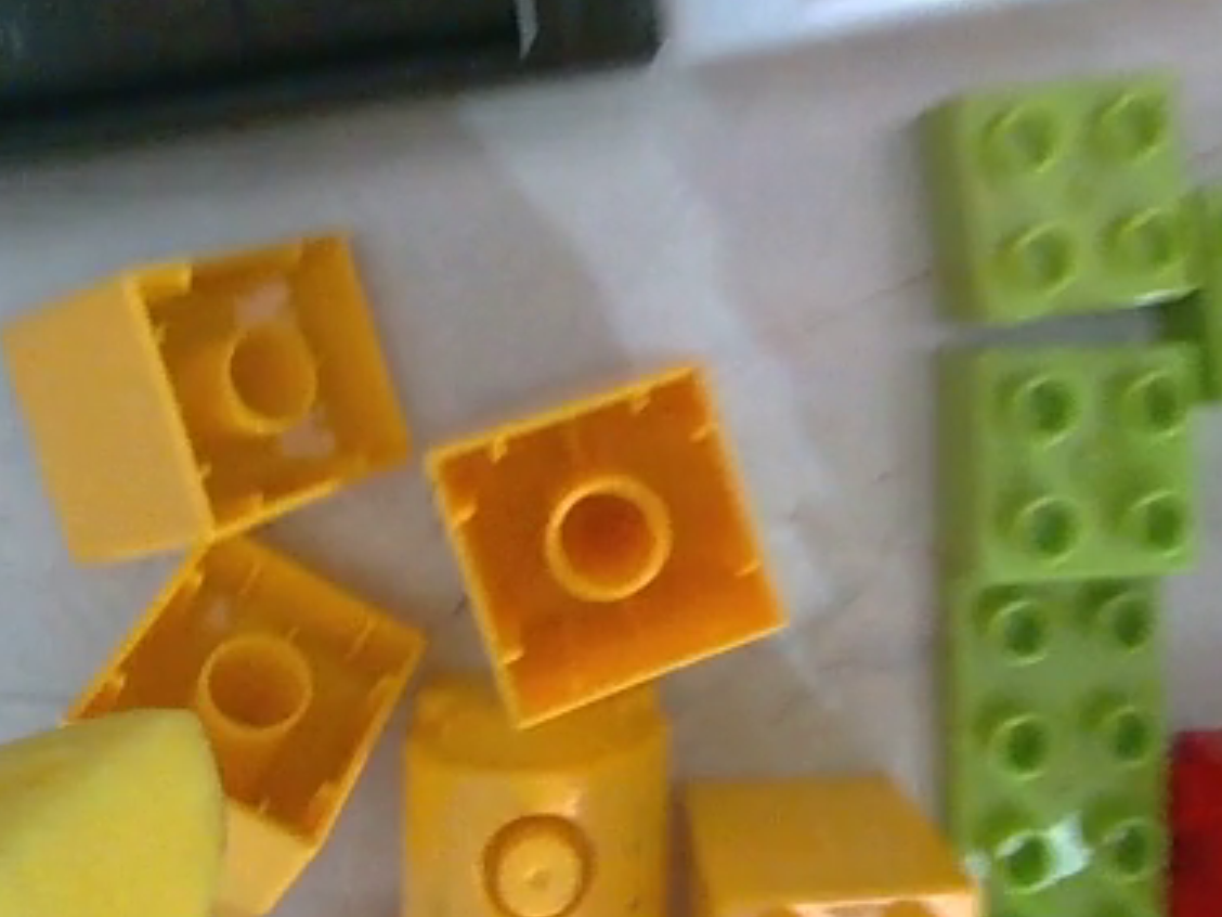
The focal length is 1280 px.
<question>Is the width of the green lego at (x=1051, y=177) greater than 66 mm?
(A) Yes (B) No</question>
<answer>B</answer>
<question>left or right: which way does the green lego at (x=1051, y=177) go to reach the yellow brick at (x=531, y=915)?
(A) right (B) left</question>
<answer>B</answer>
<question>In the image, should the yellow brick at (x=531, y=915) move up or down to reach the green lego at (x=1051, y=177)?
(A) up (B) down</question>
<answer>A</answer>
